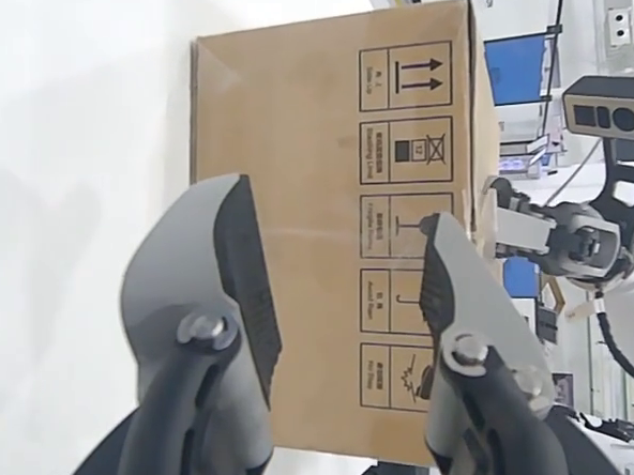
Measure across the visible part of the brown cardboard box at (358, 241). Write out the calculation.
True size ≈ 23.2 cm
Opposite edges: (324, 20), (392, 459)
Apparent size = √((392 − 324)² + (459 − 20)²) = 444 px
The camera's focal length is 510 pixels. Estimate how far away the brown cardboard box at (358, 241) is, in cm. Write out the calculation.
Distance from the camera = focal length × true size ÷ apparent size = 510 × 23.2 ÷ 444 = 26.6 cm
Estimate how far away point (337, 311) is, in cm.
26.7
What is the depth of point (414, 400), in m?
0.254
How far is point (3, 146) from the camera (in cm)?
19.1
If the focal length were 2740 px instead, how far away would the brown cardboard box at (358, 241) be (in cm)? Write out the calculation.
Distance from the camera = focal length × true size ÷ apparent size = 2740 × 23.2 ÷ 444 = 143.2 cm
